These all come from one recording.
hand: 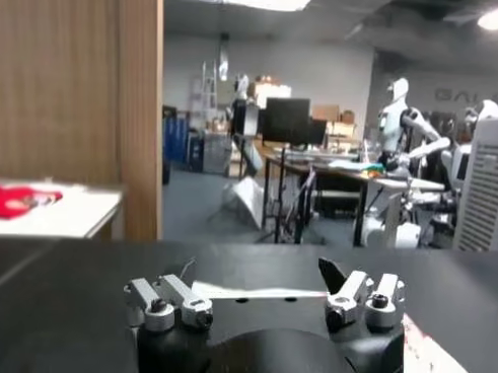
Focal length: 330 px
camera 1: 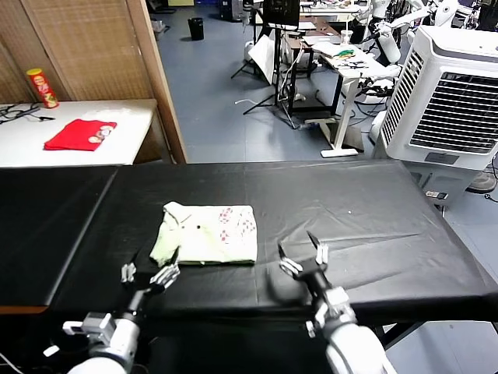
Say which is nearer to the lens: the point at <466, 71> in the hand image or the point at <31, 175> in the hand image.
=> point at <31, 175> in the hand image
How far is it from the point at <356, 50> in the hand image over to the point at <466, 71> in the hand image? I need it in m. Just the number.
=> 2.31
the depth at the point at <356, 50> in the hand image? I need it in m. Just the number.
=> 7.36
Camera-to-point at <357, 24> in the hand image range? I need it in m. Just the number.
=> 7.10
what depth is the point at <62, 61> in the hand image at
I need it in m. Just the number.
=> 1.30
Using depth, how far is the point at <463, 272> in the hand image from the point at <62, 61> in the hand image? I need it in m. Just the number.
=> 1.48
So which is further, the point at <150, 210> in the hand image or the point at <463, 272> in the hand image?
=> point at <150, 210> in the hand image
